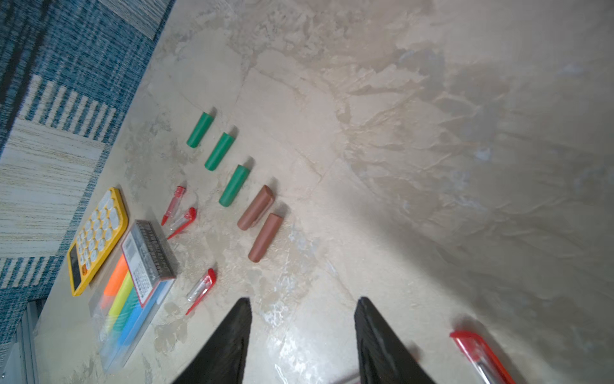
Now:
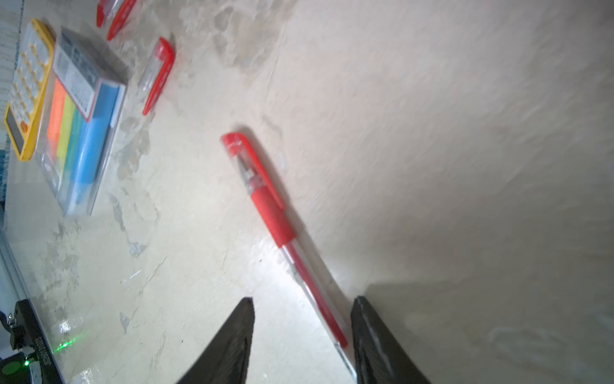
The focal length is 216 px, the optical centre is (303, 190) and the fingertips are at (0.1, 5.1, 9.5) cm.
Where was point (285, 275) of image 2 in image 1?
out of view
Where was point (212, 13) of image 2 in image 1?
[246, 267]
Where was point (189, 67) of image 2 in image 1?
[225, 293]
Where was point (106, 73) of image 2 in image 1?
[163, 271]
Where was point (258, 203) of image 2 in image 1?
out of view
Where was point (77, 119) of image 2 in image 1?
[133, 296]
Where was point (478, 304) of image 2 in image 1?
out of view
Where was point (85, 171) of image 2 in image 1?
[129, 337]
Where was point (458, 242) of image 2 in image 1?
out of view
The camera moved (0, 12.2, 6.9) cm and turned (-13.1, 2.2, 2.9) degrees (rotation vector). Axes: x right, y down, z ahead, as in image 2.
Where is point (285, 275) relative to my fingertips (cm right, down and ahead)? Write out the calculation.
Same point in image 1: out of view, so can't triangulate
Depth by eye ≈ 11.6 cm
Right of the camera ≈ -0.9 cm
Down from the camera ≈ 4.3 cm
Offset = (right, down, depth) - fingertips = (-0.9, 4.3, 11.6) - (0.1, 5.1, 9.5) = (-1.0, -0.8, 2.1) cm
Between the fingers? no
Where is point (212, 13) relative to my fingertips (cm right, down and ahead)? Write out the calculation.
Same point in image 1: (246, 267)
Lens distortion: small, but non-square pixels can throw off triangulation
Depth by eye ≈ 13.1 cm
Right of the camera ≈ -5.5 cm
Down from the camera ≈ -10.0 cm
Offset = (right, down, depth) - fingertips = (-5.5, -10.0, 13.1) - (0.1, 5.1, 9.5) = (-5.6, -15.1, 3.6) cm
Between the fingers? no
